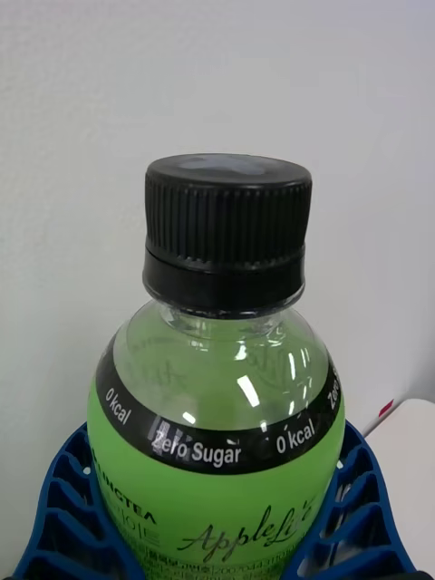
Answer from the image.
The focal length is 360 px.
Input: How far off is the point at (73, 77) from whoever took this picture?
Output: 15.5 cm.
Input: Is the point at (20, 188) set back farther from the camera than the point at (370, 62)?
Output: Nope.
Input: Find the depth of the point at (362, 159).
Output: 30.0 cm.
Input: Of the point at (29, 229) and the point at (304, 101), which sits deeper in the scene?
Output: The point at (304, 101).
